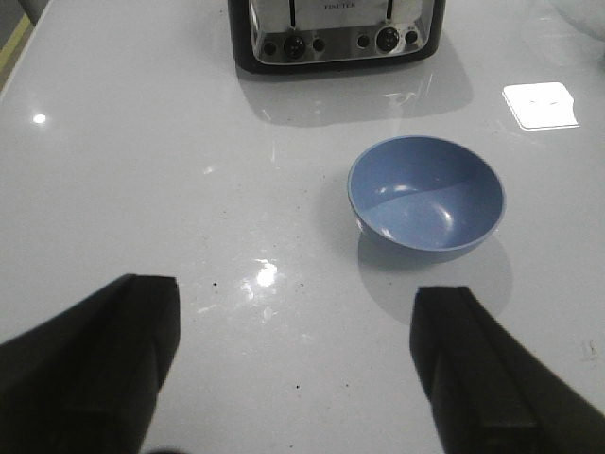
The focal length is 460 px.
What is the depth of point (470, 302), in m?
0.10
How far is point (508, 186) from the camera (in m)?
0.48
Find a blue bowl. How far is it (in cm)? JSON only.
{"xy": [425, 196], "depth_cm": 46.0}
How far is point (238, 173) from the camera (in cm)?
50.0
